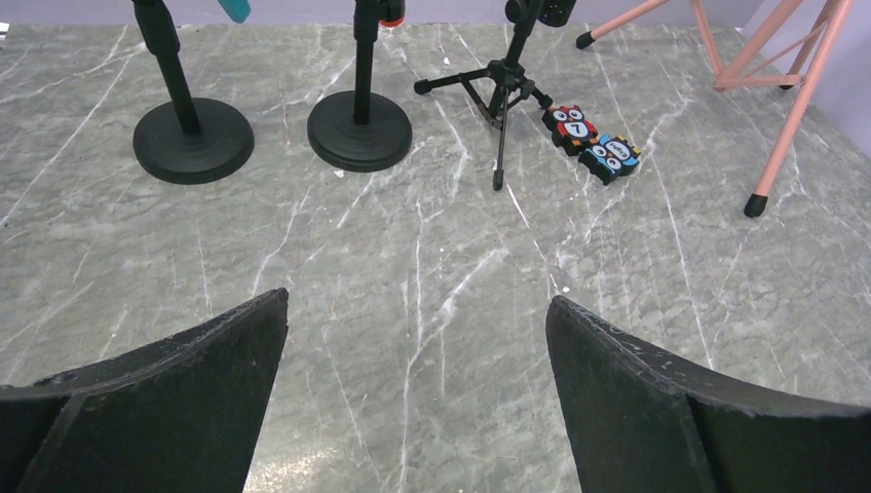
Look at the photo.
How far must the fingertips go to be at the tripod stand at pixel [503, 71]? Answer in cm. About 39.2 cm
